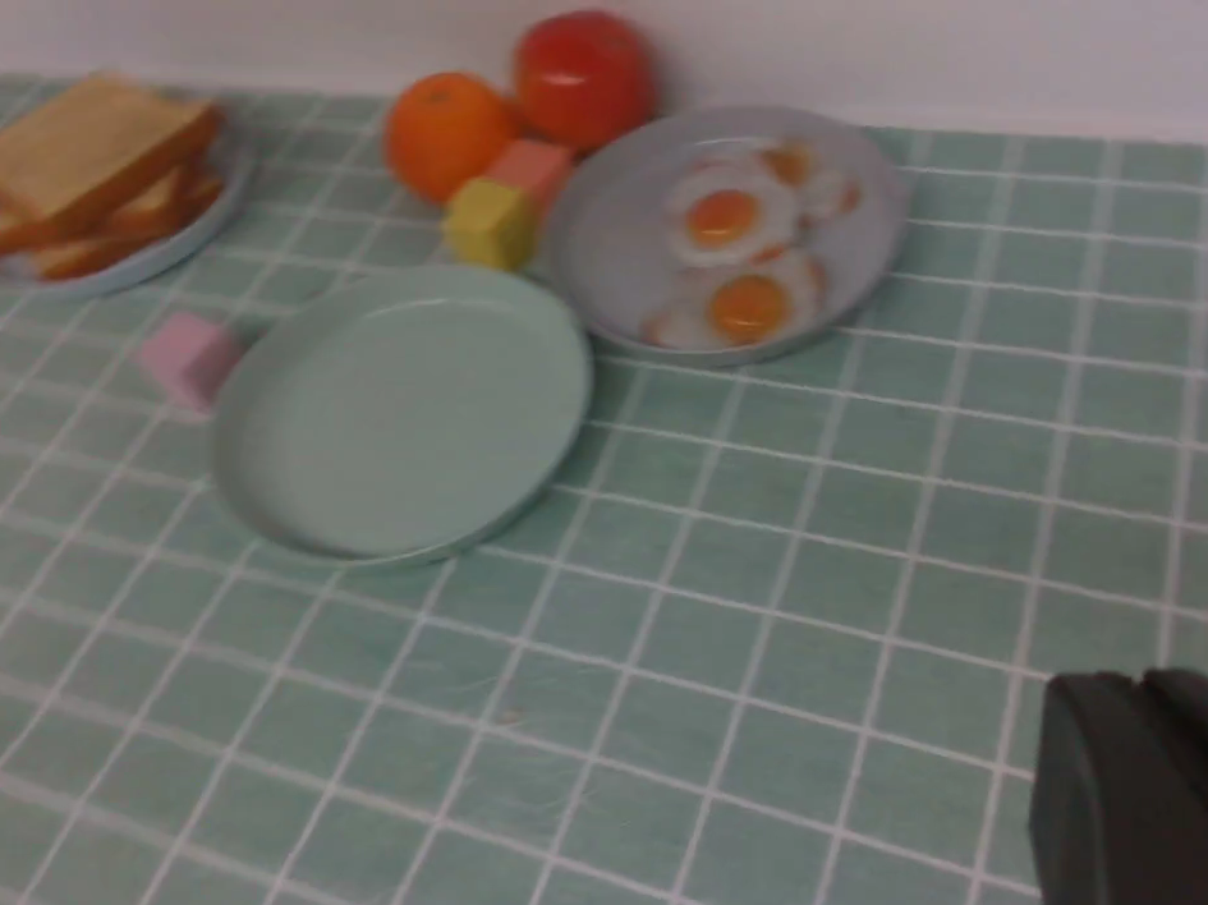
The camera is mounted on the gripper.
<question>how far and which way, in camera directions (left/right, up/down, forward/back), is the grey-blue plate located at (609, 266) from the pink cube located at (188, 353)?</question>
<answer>right 8.2 in, up 1.9 in, forward 1.1 in</answer>
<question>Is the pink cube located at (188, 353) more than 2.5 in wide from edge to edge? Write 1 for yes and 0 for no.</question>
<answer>0</answer>
